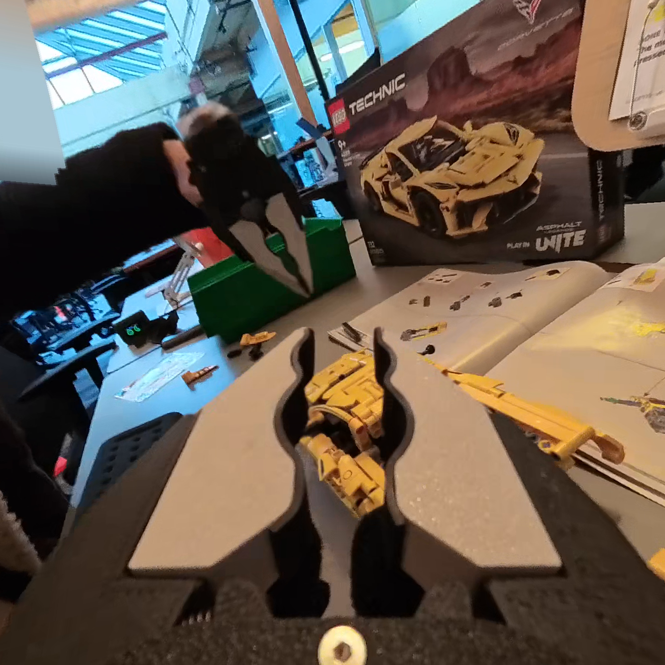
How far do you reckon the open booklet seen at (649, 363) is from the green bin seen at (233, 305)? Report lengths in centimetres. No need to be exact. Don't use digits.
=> Fifty-six centimetres
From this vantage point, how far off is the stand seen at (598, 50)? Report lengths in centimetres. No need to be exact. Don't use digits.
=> Thirty-four centimetres
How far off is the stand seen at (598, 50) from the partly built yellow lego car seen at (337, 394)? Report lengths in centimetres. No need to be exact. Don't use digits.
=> Thirty-five centimetres
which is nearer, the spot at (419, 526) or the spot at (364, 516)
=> The spot at (419, 526)
